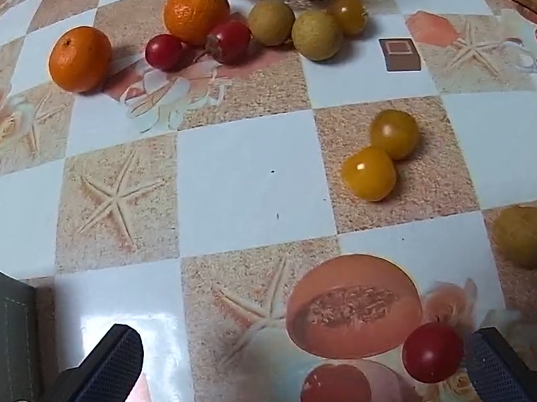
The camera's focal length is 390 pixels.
object width the yellow cherry tomato at column 370, row 174: 0.020 m
the red cherry tomato at column 433, row 350 depth estimate: 0.123 m
estimated depth of the yellow cherry tomato at column 370, row 174: 0.149 m
